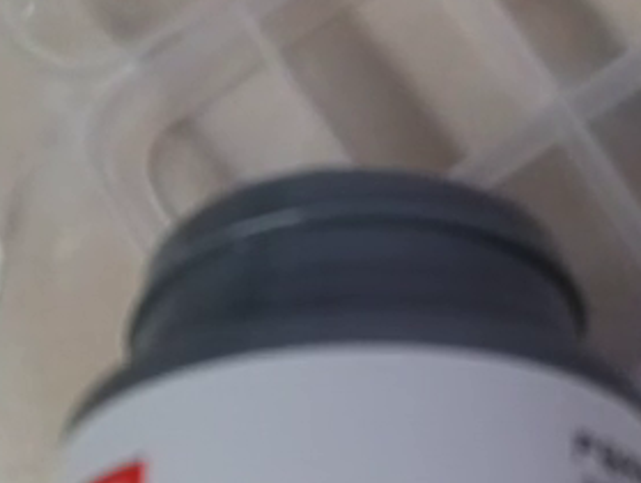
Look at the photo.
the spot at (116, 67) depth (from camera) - 162 millimeters
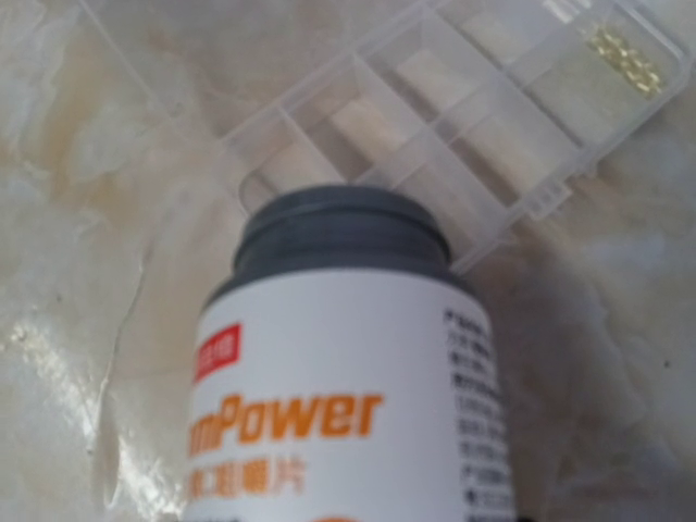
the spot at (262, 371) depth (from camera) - 81 millimeters
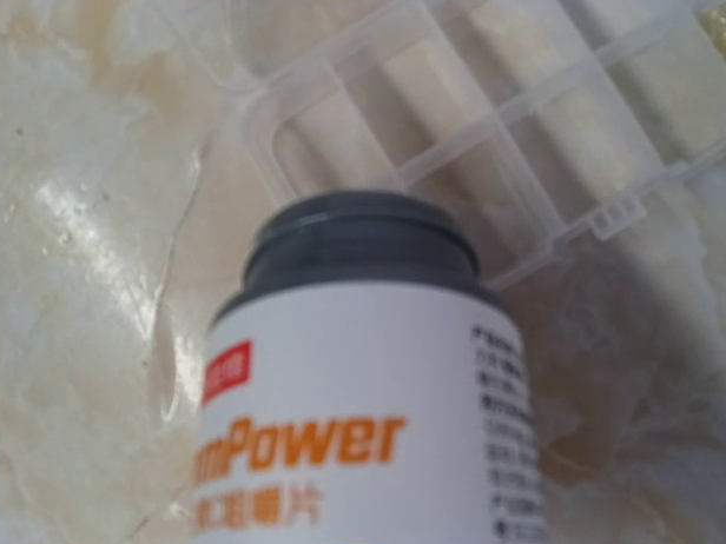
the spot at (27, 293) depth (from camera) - 164 millimeters
